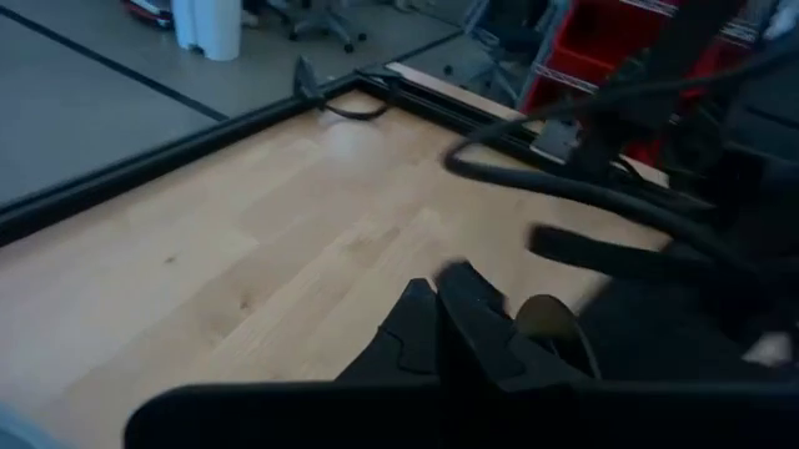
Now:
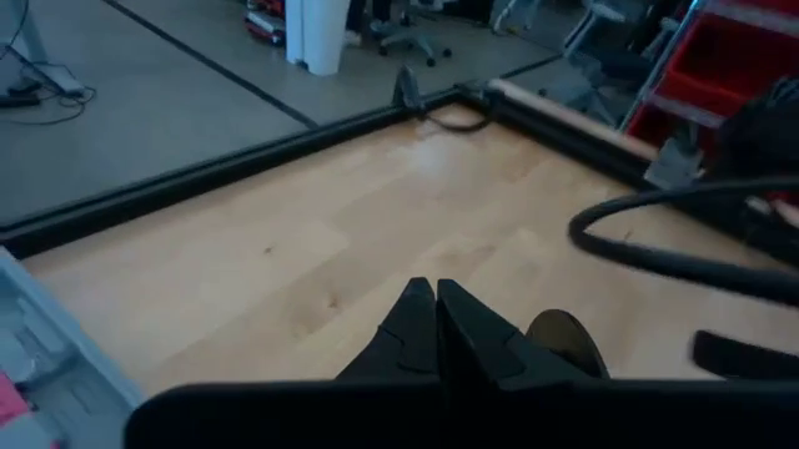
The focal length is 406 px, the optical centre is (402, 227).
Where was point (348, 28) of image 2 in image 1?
[244, 7]
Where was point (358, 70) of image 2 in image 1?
[260, 53]
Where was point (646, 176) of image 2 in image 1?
[532, 148]
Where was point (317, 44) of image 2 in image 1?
[212, 27]
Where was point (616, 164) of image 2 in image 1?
[507, 139]
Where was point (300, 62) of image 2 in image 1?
[194, 48]
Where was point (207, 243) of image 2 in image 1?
[102, 260]
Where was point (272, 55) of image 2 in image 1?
[161, 39]
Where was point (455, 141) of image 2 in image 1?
[357, 128]
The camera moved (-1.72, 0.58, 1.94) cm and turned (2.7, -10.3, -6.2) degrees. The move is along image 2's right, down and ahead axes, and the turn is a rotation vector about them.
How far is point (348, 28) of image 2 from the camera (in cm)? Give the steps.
Same point in image 1: (244, 7)
Lens distortion: small
Without the rotation = (244, 7) rotated by (-2.7, 10.3, 6.2) degrees = (347, 30)
Disparity in y = 30 - 28 = 2 px, too small to triangulate
Depth by eye: about 315.4 cm
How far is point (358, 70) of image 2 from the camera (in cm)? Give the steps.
Same point in image 1: (260, 53)
Lens distortion: small
Without the rotation = (260, 53) rotated by (-2.7, 10.3, 6.2) degrees = (357, 72)
Disparity in y = 72 - 70 = 2 px, too small to triangulate
Depth by eye: about 294.0 cm
